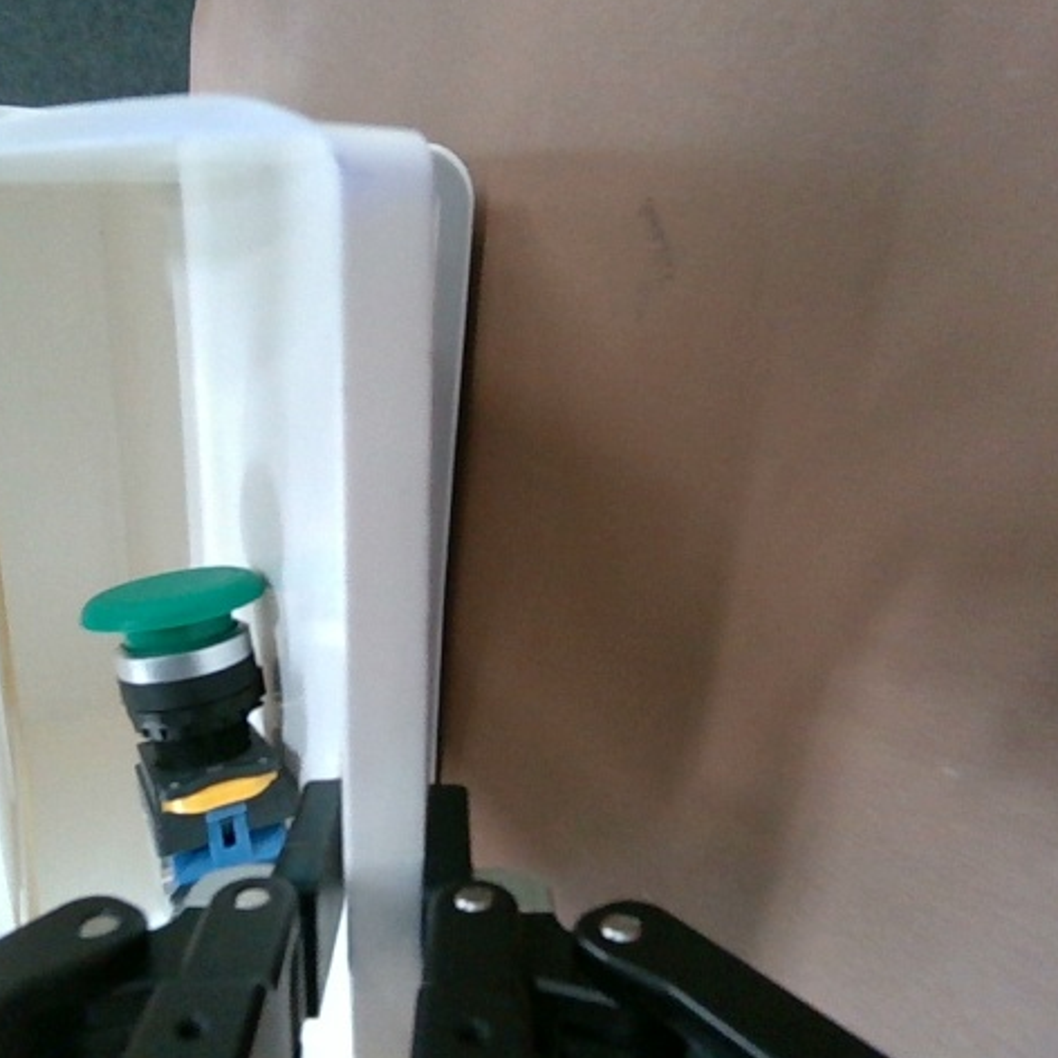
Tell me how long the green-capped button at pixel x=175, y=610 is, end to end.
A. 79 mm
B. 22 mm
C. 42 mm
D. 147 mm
C
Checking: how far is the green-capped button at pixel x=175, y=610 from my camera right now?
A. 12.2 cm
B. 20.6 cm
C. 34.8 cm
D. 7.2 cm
B
